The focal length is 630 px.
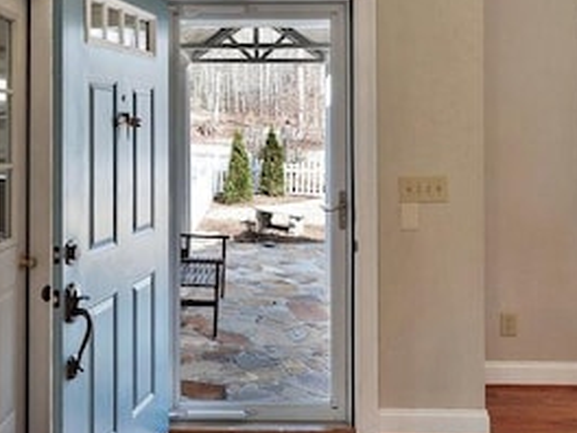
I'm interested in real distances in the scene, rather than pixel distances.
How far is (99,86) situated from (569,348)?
282 centimetres

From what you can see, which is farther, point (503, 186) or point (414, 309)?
point (503, 186)

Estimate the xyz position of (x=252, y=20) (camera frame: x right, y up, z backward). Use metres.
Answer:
(-0.17, 0.91, -2.84)

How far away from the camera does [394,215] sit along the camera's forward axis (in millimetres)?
2857

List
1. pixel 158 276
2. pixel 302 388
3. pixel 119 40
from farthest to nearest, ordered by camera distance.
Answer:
1. pixel 302 388
2. pixel 158 276
3. pixel 119 40

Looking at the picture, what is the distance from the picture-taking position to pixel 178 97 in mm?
2893

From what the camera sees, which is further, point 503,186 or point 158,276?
point 503,186

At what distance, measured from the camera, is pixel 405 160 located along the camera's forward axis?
9.27ft

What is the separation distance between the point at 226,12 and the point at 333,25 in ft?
1.63

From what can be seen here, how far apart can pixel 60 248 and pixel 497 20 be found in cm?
254

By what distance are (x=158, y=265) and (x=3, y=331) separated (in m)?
0.65

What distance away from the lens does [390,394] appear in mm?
2971

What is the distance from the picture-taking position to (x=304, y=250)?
3.15m

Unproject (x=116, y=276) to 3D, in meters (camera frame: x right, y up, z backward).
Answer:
(-0.64, -0.21, -2.36)

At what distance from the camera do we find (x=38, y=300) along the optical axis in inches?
102

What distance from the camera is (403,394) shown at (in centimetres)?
298

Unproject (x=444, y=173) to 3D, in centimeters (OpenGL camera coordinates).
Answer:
(67, 20, -284)

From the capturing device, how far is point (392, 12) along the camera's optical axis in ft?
8.93

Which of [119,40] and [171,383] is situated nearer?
[119,40]

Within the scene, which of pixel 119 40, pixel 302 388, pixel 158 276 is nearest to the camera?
pixel 119 40

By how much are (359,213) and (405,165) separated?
0.29 meters

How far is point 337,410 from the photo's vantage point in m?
3.12

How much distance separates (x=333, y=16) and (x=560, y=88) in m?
1.37
